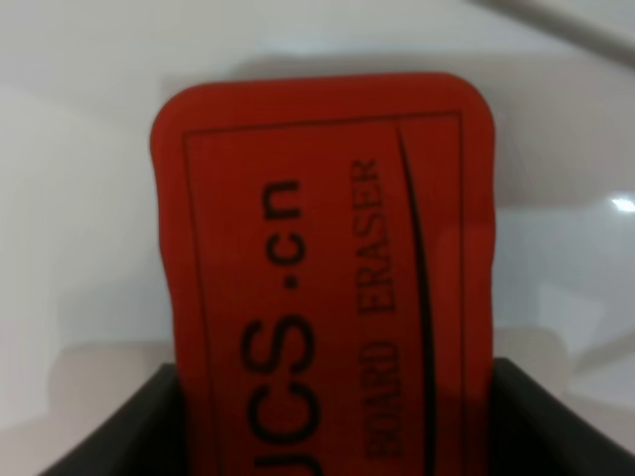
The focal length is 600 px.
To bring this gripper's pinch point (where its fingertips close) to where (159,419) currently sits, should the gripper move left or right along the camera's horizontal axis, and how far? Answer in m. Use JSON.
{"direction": "left", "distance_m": 0.026}

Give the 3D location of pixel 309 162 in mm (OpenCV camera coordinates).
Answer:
(-2, -12, 93)

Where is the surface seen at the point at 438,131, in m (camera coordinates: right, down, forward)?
(0.018, -0.017, 0.093)

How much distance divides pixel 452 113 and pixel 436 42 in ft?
0.104

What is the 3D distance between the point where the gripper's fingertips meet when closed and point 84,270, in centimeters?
5.8

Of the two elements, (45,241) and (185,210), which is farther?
(45,241)

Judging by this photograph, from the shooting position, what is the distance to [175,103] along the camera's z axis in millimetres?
92

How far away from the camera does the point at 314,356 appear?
9.7cm

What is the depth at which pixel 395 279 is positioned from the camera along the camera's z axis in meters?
0.096

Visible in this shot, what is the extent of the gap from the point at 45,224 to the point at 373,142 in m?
0.073

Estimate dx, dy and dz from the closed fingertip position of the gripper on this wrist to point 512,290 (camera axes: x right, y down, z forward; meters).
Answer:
(0.040, -0.019, 0.014)

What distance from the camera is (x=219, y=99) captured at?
92 millimetres

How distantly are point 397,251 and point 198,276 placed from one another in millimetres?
31

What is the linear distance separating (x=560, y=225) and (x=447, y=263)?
4.6 centimetres

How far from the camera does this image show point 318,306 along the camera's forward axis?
0.096 m

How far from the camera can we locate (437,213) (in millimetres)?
95

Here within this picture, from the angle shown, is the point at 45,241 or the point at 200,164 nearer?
the point at 200,164

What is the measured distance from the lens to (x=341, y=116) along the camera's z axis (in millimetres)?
92

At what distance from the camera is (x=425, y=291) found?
97 mm

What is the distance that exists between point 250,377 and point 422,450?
29 millimetres

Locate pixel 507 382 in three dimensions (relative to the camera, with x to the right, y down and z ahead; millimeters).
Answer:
(30, 23, 98)

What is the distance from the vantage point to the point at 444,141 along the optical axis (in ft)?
0.307
